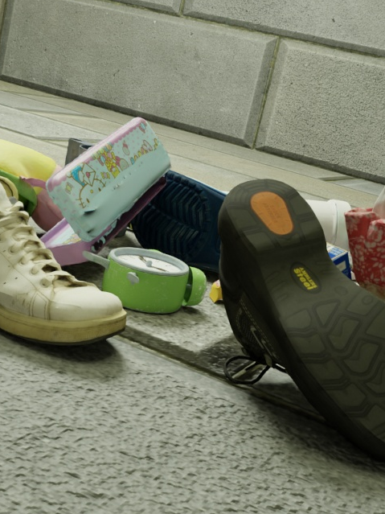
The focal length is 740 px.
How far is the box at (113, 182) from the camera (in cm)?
79.5
